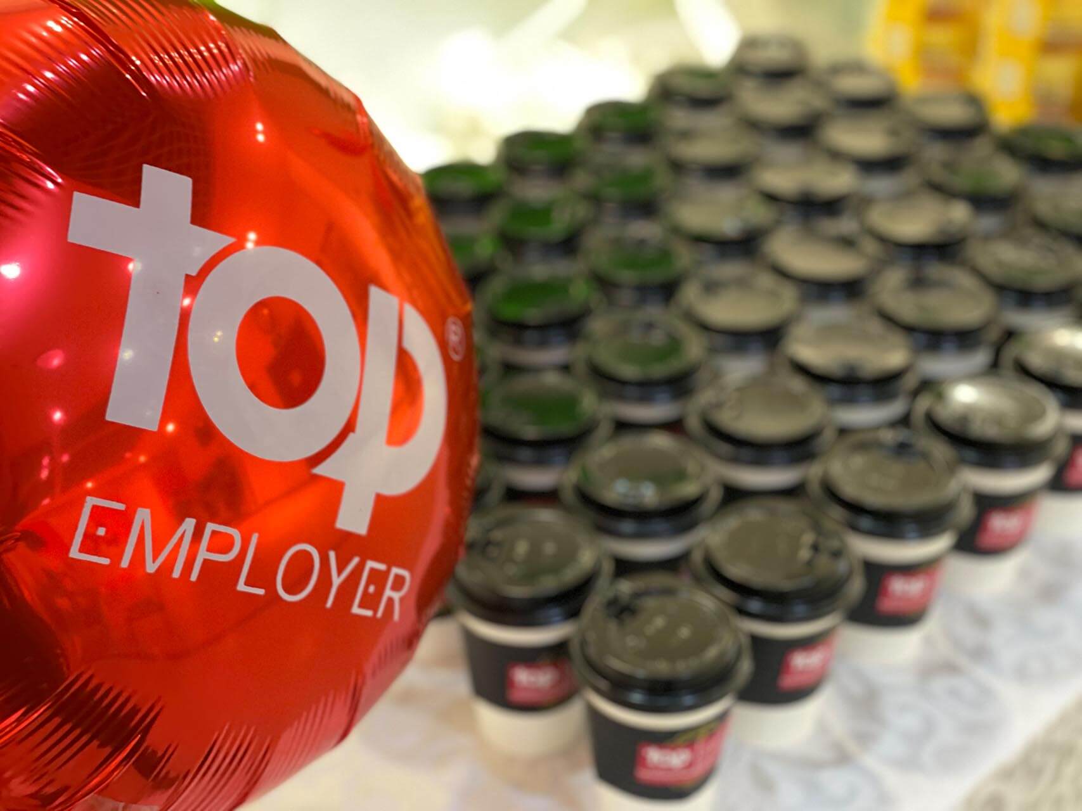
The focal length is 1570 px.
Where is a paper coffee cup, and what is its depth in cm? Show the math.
Pixel: (524, 624)
Edges: (521, 756), (526, 507)
Apparent size = √((526 − 521)² + (756 − 507)²) = 249 px
Actual size ≈ 13.1 cm
Distance = focal length × actual size ÷ apparent size = 1570 × 13.1 ÷ 249 = 82.6 cm
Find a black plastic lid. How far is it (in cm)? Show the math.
Pixel: (660, 645)
Edges: (575, 635), (749, 659)
Apparent size = √((749 − 575)² + (659 − 635)²) = 176 px
Actual size ≈ 8.6 cm
Distance = focal length × actual size ÷ apparent size = 1570 × 8.6 ÷ 176 = 76.7 cm
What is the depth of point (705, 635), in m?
0.78
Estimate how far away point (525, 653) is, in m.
0.81
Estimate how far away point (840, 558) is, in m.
0.84
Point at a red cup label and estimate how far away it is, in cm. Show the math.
Pixel: (679, 760)
Edges: (635, 773), (724, 740)
Apparent size = √((724 − 635)² + (773 − 740)²) = 95 px
Actual size ≈ 4.7 cm
Distance = focal length × actual size ÷ apparent size = 1570 × 4.7 ÷ 95 = 77.7 cm
